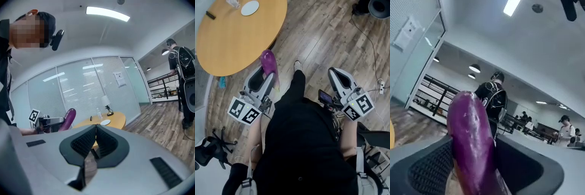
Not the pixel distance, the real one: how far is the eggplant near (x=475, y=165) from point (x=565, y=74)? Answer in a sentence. It comes to 4.32 metres.
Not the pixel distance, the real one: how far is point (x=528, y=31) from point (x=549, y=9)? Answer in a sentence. It comes to 0.79 metres.
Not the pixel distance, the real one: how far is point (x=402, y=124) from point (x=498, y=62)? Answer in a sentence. It comes to 2.76 metres.
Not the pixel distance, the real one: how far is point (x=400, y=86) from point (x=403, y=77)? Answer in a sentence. It comes to 0.23 metres.
